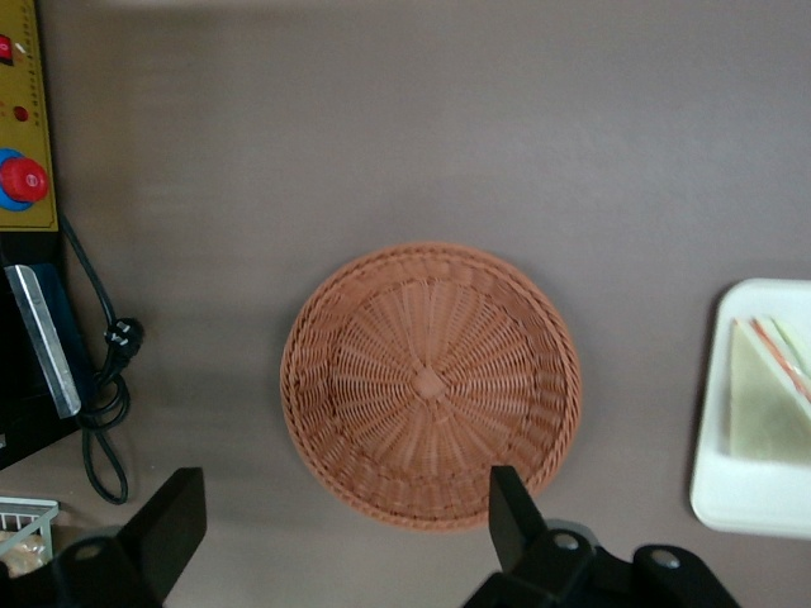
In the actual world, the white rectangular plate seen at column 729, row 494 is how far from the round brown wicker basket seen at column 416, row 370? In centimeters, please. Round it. 36
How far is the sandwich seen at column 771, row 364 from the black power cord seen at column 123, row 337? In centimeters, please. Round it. 67
